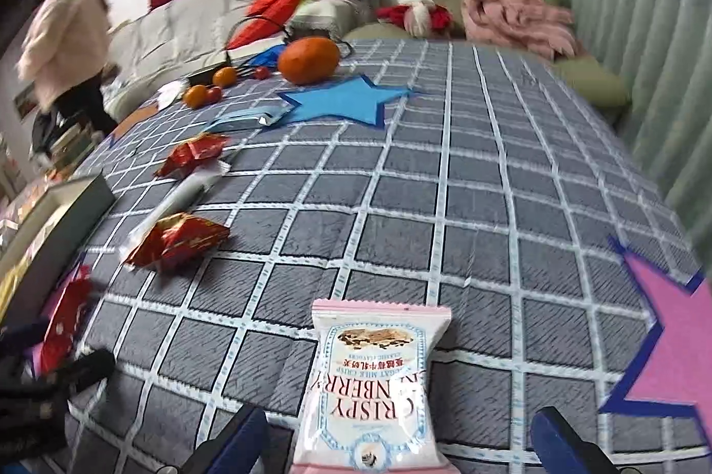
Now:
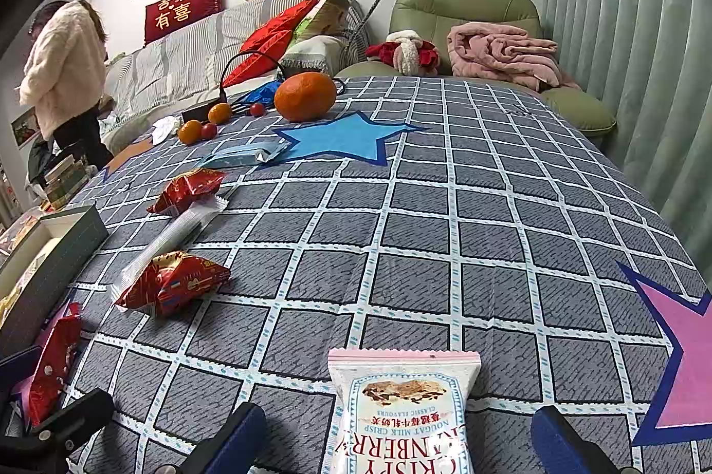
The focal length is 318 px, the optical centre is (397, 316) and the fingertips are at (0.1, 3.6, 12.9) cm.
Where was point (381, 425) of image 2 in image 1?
[351, 367]
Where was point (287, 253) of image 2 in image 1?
[283, 213]
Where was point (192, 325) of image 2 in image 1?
[194, 281]
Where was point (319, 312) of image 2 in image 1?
[308, 267]
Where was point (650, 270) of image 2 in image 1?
[638, 246]
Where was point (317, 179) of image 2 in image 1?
[316, 142]
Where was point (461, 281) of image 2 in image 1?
[443, 241]
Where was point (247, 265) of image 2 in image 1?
[246, 224]
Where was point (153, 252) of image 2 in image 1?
[159, 215]
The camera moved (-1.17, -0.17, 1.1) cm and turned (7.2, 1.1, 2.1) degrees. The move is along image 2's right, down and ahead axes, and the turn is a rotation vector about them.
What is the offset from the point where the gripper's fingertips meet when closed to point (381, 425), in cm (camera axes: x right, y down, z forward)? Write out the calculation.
In image 1: (351, 367)
Lens distortion: small
Corrected for the turn = (351, 367) rotated by (-7.2, -1.1, -2.1) degrees = (346, 411)
Parallax in x = 346 - 381 = -35 px
Pixels from centre = 346 - 397 = -51 px
Depth = (focal length * move right - pixels from centre * move ahead) / parallax = (318 * (-1.17) - (-51) * 1.1) / (-35) = (-372.06 - (-56.1)) / (-35) = -315.96 / (-35) = 9.0 cm
Right of the camera: about -0.5 cm
Down from the camera: about 3.3 cm
Offset = (right, down, depth) - fingertips = (-0.5, 3.3, 9.0) - (0.1, 3.6, 12.9) = (-0.6, -0.3, -3.9) cm
Between the fingers? maybe
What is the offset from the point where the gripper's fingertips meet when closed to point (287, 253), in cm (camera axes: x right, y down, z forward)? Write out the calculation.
In image 1: (283, 213)
Lens distortion: too large to triangulate
Depth: about 16.3 cm
Right of the camera: about -6.0 cm
Down from the camera: about -3.4 cm
Offset = (right, down, depth) - fingertips = (-6.0, -3.4, 16.3) - (0.1, 3.6, 12.9) = (-6.1, -7.0, 3.4) cm
Between the fingers? no
